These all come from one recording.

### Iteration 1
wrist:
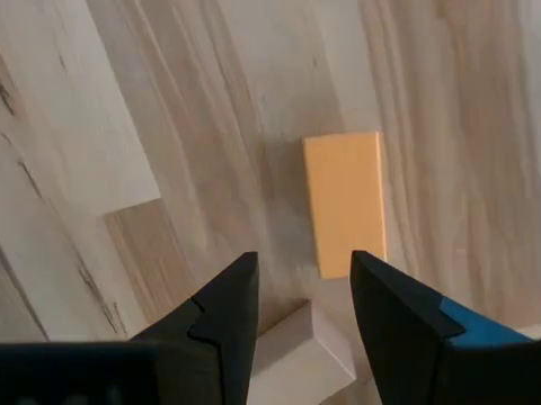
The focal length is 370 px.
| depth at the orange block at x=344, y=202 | 15.2 cm |
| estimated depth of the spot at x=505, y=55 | 14.7 cm |
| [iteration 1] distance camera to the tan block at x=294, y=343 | 15.9 cm |
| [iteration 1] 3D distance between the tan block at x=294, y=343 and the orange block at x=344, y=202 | 6.5 cm |

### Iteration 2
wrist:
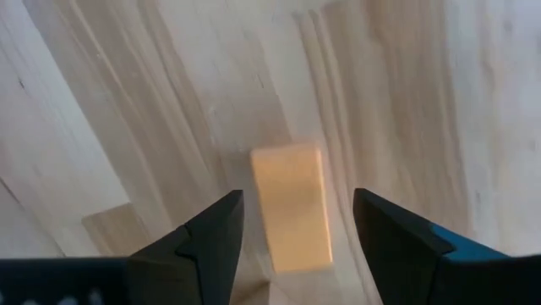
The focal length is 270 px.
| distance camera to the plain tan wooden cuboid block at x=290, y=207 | 12.6 cm |
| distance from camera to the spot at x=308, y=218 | 12.7 cm |
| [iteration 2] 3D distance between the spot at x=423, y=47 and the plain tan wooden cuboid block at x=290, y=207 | 9.2 cm |

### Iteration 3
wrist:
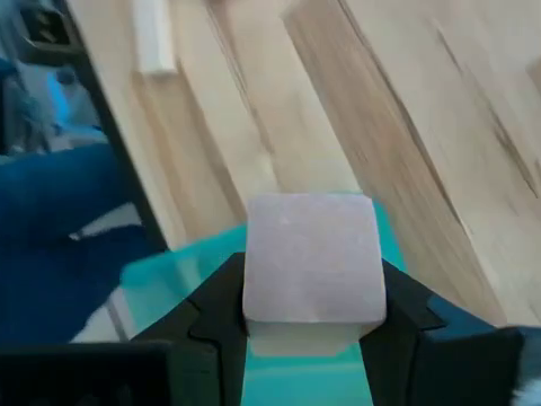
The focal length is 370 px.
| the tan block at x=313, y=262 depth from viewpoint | 8.0 cm |

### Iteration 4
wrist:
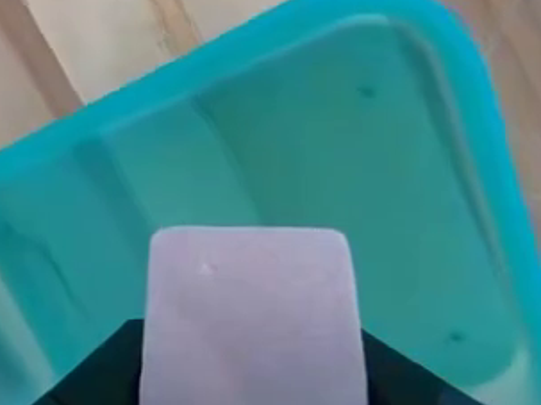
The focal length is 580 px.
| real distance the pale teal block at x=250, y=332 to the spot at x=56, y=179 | 12.8 cm |
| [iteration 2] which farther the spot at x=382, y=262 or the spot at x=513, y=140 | The spot at x=513, y=140 |
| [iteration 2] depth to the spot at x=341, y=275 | 15.5 cm |
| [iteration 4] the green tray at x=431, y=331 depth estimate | 17.1 cm |
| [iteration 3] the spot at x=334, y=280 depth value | 7.8 cm |
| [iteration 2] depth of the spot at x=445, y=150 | 13.3 cm |
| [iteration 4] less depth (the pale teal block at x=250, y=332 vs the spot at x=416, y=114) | The pale teal block at x=250, y=332 |
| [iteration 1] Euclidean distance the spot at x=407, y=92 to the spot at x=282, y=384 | 13.7 cm |
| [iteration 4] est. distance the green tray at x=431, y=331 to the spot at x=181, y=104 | 9.6 cm |
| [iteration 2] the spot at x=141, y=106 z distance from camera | 12.7 cm |
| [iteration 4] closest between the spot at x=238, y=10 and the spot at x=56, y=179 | The spot at x=238, y=10 |
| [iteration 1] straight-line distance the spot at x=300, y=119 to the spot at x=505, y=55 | 8.7 cm |
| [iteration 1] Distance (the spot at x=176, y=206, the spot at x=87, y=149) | 4.7 cm |
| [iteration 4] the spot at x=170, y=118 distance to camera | 16.7 cm |
